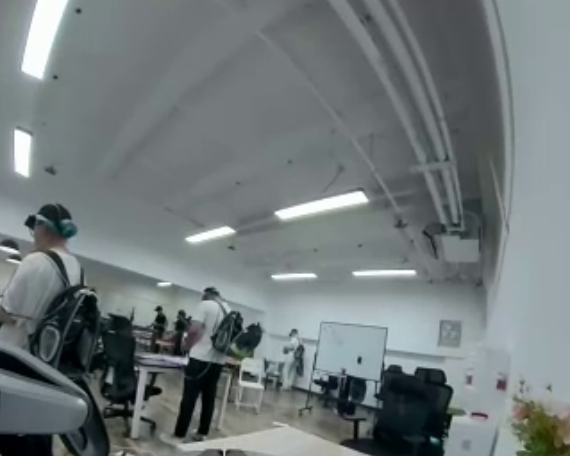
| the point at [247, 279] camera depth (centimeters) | 611 |
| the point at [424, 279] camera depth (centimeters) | 541 |
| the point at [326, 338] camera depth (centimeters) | 453 |
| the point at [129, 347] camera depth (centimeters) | 191 |
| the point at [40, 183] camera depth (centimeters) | 412 |
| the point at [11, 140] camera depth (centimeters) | 295 |
